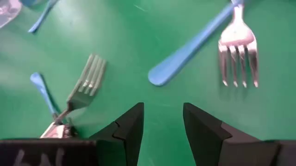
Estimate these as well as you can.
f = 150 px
L/R offset to the blue handle @ (185, 51) from the tips?
Right by 24 mm.
if the hand moves 30 mm straight ahead, does it still fall short of the blue handle @ (185, 51)
Return a boolean.
True
